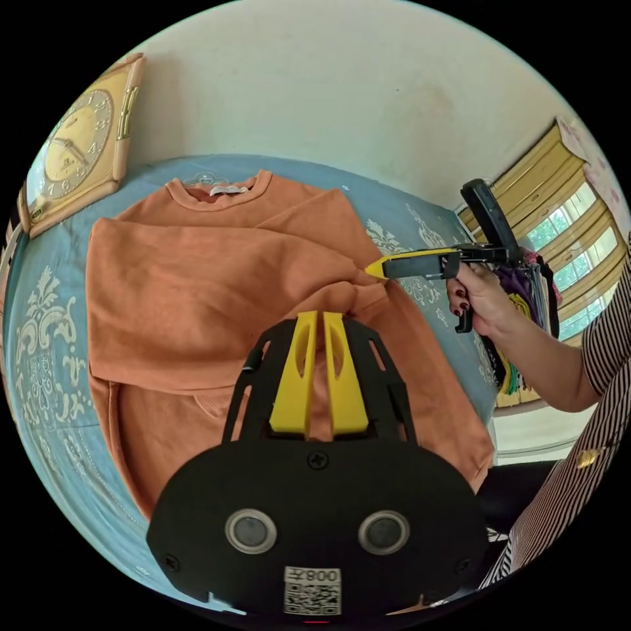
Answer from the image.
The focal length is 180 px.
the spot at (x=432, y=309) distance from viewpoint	471 mm
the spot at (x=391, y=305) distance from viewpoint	375 mm
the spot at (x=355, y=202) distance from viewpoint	512 mm
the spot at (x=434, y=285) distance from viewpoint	530 mm
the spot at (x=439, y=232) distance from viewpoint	803 mm
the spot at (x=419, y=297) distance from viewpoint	461 mm
